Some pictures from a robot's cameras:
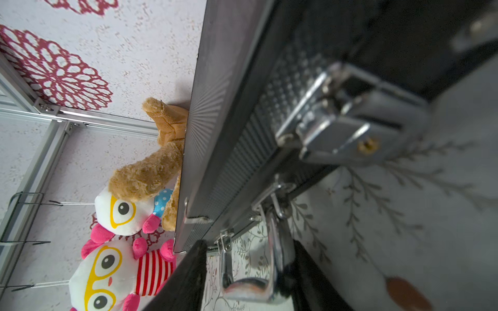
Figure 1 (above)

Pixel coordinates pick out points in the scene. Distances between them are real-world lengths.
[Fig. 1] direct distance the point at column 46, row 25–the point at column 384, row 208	0.50 metres
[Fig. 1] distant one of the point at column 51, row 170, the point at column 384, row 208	the point at column 51, row 170
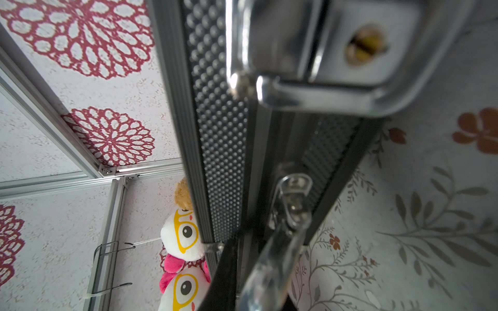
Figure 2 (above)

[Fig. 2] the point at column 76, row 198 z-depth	0.49 metres
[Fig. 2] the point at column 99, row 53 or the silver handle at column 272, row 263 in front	the silver handle at column 272, row 263
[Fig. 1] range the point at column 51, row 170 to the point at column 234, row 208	0.55 metres
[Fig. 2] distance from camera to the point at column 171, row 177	0.57 metres
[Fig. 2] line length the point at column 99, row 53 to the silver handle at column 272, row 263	0.43 metres
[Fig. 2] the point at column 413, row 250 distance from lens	0.10 metres
